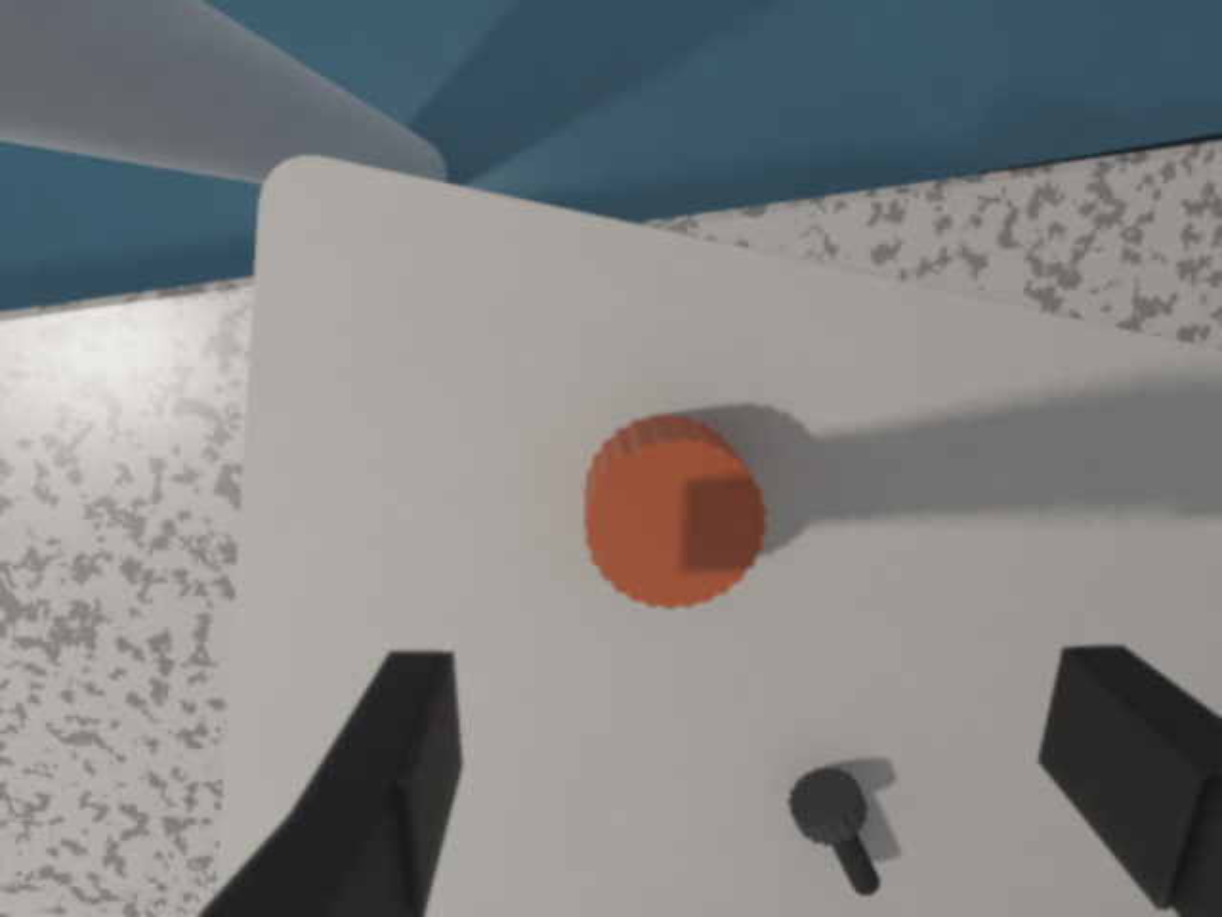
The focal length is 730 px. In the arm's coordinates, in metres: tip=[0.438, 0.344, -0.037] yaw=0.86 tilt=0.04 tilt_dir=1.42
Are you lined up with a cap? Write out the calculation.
Cap: pixel (671, 512)
Spot straight below the gripper: (694, 545)
Gap right in the image ≈ -0.005 m
Gap up in the image ≈ 0.007 m
Image right, in the arm's axes = (cos(yaw), sin(yaw)) = (cos(0.86), sin(0.86)) = (0.652, 0.758)
Image up, in the arm's axes = (-sin(yaw), cos(yaw)) = (-0.758, 0.652)
Move = gap right × image right + gap up × image up = -0.005 × (0.652, 0.758) + 0.007 × (-0.758, 0.652) = (-0.009, 0.001) m
Target = tip + move = (0.438, 0.344) + (-0.009, 0.001) = (0.429, 0.345) m
Distance to move = √((-0.009)² + 0.001²) = 0.009 m
Lined up (within 0.02 m)? 0.009 < 0.02, so yes
